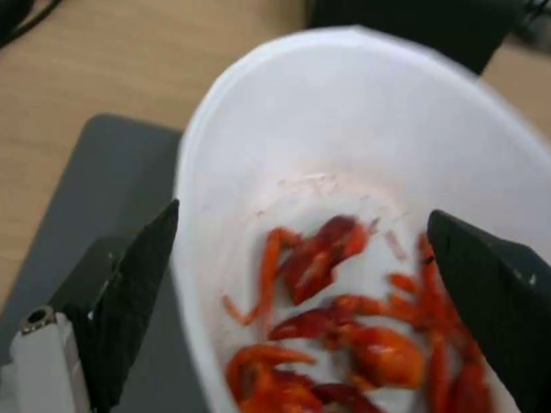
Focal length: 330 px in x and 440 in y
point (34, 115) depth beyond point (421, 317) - 4.7 cm
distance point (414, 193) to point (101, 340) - 24.3 cm
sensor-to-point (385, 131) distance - 26.1 cm
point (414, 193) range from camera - 26.3 cm
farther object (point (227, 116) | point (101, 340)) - point (227, 116)
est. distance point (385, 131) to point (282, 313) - 13.6 cm
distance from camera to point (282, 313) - 22.1 cm
